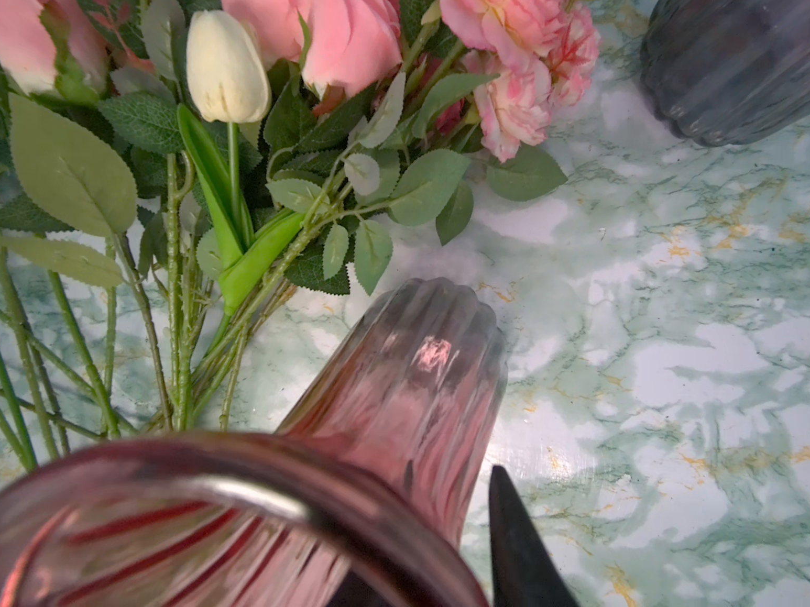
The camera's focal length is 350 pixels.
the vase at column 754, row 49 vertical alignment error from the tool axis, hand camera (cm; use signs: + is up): 10.7
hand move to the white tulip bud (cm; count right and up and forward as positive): -10.0, 9.6, 12.1
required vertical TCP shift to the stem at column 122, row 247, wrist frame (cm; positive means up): 1.2
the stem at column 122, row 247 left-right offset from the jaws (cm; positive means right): -19.5
